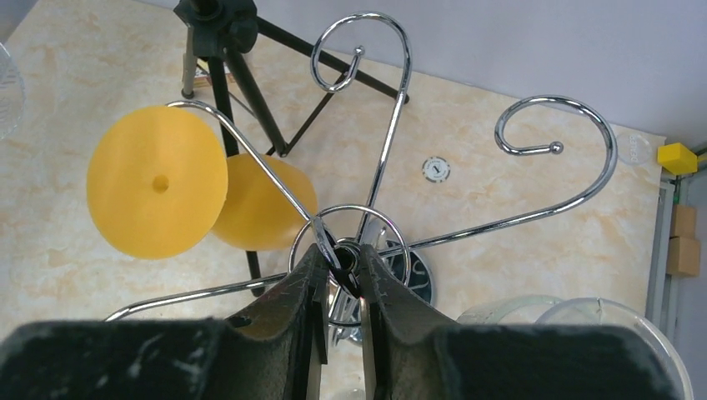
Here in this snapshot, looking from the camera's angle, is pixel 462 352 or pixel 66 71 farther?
pixel 66 71

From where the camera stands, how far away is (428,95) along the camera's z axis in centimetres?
56.4

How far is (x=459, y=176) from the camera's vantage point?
52.0 centimetres

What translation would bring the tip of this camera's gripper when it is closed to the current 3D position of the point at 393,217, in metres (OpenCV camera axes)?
(0.060, 0.001, 0.357)

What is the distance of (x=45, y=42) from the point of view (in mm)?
643

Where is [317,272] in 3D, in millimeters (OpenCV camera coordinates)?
(-11, 21, 109)

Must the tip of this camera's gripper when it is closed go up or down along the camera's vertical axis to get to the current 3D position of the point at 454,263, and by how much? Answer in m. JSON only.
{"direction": "down", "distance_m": 0.062}

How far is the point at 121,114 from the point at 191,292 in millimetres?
329

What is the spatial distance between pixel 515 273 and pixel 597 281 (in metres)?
0.105

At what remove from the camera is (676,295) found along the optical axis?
0.490 metres

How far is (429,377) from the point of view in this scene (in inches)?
1.47

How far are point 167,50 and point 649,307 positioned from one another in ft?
2.693

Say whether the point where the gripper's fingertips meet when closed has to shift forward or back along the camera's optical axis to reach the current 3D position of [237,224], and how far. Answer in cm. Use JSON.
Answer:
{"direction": "forward", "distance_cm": 7.4}

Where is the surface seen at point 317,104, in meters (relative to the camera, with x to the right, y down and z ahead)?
(-0.058, -0.155, 0.570)

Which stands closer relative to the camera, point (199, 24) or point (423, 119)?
point (199, 24)

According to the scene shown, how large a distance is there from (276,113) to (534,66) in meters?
0.381

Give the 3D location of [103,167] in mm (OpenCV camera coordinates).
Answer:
(-122, -17, 174)

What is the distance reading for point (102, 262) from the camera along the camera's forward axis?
1.673ft

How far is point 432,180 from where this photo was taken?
519mm

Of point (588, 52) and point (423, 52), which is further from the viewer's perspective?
point (423, 52)

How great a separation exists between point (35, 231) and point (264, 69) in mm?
425

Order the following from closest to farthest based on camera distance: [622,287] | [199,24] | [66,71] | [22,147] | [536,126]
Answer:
[199,24] → [622,287] → [536,126] → [22,147] → [66,71]

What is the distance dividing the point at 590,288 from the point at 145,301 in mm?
589

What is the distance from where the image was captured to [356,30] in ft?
1.794

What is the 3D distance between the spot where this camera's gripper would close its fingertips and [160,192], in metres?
0.095

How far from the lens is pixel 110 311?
48.8 cm

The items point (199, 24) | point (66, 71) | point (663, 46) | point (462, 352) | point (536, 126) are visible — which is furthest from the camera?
point (66, 71)
